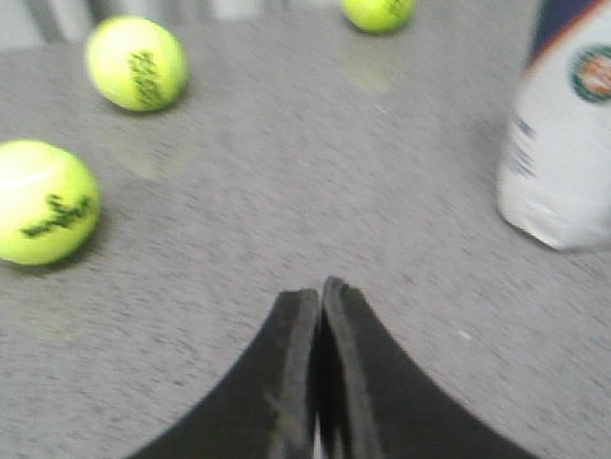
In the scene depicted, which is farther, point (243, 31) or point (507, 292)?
point (243, 31)

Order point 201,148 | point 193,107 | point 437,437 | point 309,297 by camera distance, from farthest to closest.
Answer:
point 193,107, point 201,148, point 309,297, point 437,437

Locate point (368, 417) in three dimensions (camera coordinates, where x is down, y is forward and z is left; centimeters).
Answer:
(2.2, 7.6, -0.7)

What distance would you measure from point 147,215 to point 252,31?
262 mm

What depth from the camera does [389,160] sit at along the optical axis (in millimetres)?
435

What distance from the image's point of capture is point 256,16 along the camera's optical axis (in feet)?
1.995

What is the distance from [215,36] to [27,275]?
30.5cm

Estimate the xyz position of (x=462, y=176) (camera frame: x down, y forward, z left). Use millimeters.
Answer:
(-35, 418, -105)

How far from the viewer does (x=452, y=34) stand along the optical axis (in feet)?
1.872

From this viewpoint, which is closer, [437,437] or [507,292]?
[437,437]

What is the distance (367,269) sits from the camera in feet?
1.183

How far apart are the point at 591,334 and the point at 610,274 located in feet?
0.154

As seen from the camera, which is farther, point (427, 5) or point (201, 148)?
point (427, 5)

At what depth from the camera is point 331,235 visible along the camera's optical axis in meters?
0.381

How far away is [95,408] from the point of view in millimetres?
303

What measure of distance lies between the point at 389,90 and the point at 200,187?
0.181m

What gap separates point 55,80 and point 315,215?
0.909ft

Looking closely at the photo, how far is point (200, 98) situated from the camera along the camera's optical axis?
502mm

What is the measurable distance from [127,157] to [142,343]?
165mm

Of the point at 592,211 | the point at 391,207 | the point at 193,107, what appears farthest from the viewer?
the point at 193,107

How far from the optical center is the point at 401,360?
9.1 cm

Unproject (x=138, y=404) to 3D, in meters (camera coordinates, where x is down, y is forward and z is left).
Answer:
(0.081, 0.303, 0.078)

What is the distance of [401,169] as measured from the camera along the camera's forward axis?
42.6cm
